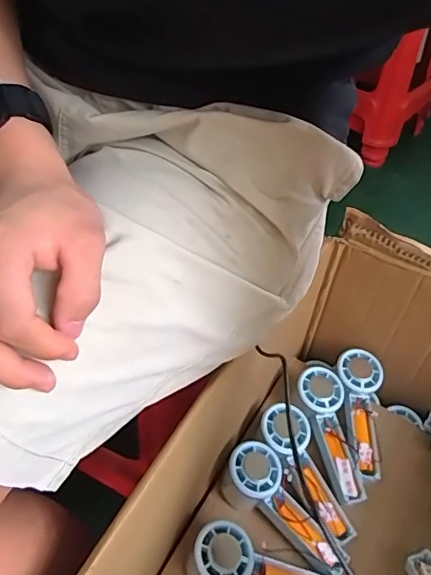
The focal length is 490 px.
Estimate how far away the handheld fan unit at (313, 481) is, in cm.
54.4
